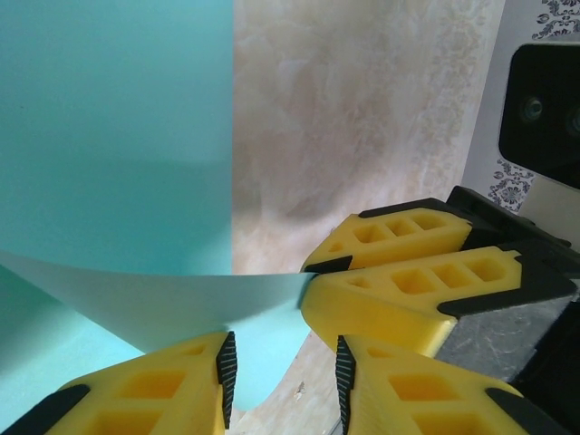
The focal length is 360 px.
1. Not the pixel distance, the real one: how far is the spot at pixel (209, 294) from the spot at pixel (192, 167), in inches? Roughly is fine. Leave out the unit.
2
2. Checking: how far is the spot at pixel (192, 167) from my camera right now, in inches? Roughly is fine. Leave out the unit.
5
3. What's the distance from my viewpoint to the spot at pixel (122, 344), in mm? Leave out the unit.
111
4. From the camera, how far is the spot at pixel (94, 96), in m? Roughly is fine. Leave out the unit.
0.09
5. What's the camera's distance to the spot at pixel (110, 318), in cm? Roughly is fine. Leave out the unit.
8
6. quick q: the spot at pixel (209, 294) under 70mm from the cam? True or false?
False
